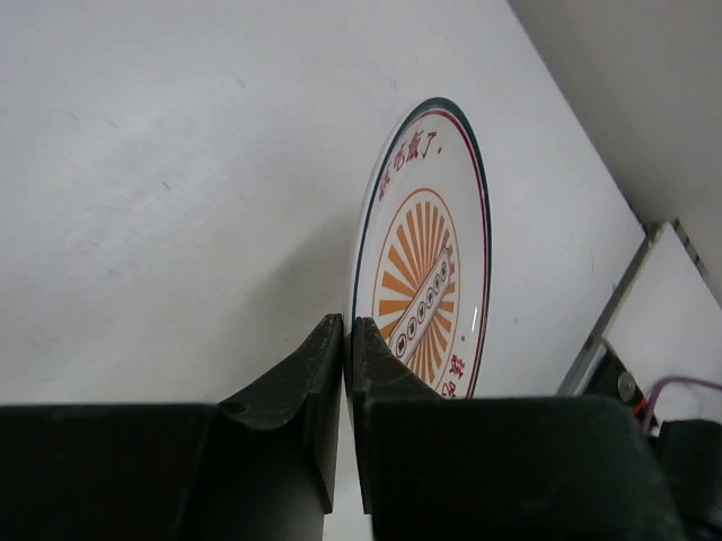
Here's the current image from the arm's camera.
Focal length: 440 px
the spot at (7,309) camera range (cm) ... 21.0
lens-to-spot at (33,280) distance (cm) ... 21.5
the spot at (322,99) depth (cm) ... 29.3
